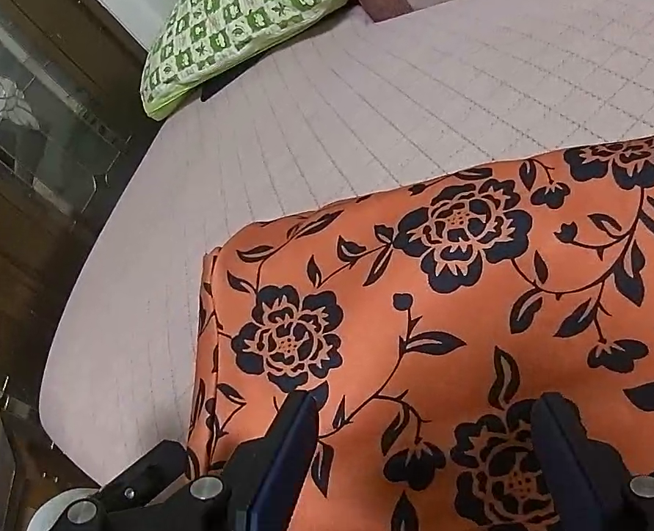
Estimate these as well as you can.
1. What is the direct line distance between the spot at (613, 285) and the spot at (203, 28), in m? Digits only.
0.778
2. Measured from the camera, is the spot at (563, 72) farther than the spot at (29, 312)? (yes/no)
No
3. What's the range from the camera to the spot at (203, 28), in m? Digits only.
0.716
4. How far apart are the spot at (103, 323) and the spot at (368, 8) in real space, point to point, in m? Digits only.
0.626
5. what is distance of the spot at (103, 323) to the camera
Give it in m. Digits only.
0.616
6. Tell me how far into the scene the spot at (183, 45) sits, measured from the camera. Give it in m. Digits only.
0.751
